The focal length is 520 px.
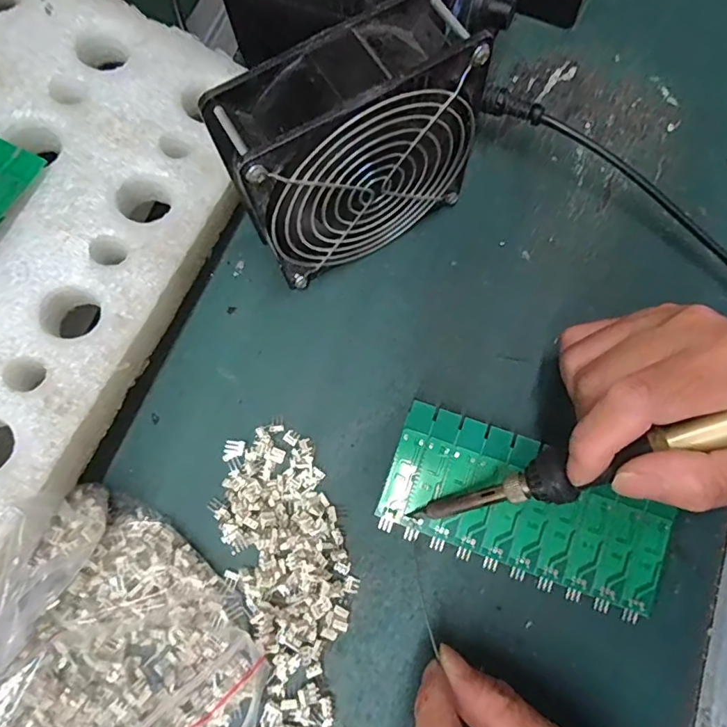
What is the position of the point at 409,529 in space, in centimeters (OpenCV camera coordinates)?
(2.4, 8.6, 27.1)

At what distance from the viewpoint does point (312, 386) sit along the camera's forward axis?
11.60 inches

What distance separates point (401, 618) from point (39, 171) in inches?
11.24

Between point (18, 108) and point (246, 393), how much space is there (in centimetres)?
18.7

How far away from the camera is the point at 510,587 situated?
264 millimetres

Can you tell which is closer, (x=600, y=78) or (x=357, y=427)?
(x=357, y=427)

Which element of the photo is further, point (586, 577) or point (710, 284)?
point (710, 284)

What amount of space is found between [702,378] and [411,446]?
137mm

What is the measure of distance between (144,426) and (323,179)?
169 millimetres

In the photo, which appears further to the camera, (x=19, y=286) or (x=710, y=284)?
(x=710, y=284)

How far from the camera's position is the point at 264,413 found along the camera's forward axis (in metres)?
0.29

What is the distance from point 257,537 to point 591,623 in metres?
0.17

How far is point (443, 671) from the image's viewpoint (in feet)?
0.70

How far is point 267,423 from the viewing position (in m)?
0.29

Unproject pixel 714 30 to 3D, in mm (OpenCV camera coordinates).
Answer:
(239, -227, 352)

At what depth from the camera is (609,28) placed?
1.144ft

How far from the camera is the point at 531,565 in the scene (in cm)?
26.2

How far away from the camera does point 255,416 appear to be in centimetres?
29.1

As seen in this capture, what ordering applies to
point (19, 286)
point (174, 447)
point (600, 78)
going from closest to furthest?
point (19, 286) → point (174, 447) → point (600, 78)

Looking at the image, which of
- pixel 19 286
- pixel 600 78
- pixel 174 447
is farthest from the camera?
pixel 600 78

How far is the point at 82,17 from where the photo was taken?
28.2cm

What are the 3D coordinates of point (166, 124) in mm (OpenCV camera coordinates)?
(-106, -129, 279)

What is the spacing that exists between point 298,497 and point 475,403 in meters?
0.11
